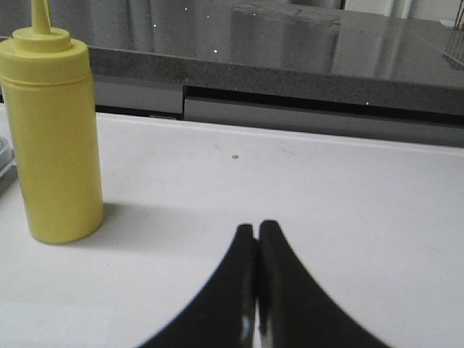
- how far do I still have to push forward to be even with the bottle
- About 0.177 m along the axis.
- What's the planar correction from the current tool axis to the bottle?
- Move the gripper 0.150 m to the left and 0.018 m up.
